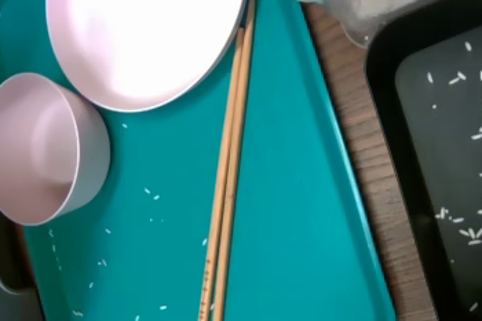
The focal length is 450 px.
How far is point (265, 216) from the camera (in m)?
0.32
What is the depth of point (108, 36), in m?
0.36
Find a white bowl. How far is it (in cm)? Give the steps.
Position in the image: (44, 149)
Edge pixels: (7, 78), (72, 210)
Size in the image = √((72 − 7)² + (210 − 78)²) = 147 px
Physical size ≈ 12.2 cm
Depth = focal length × physical size / size in the image = 450 × 12.2 / 147 = 37.3 cm
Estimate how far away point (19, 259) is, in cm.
43.6
